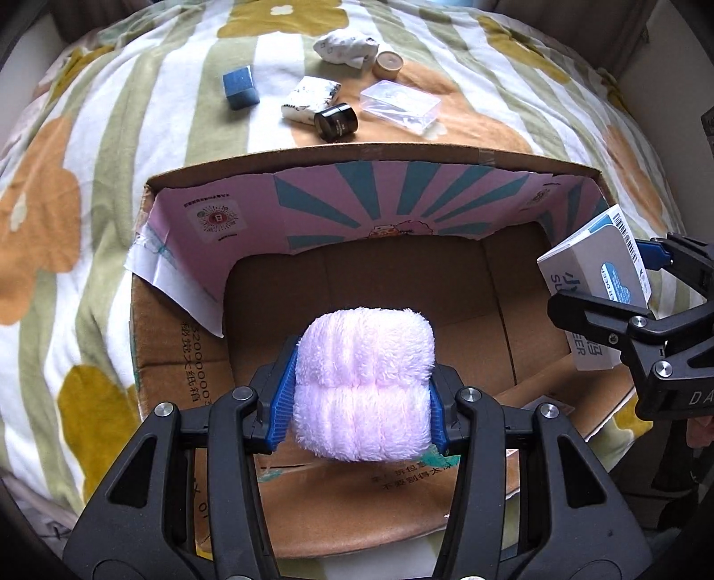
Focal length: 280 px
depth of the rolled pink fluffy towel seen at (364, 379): 3.6 inches.
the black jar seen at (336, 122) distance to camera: 9.6 inches.
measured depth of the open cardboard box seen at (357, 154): 4.9 inches.
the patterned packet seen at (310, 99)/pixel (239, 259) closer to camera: Pixel (239, 259).
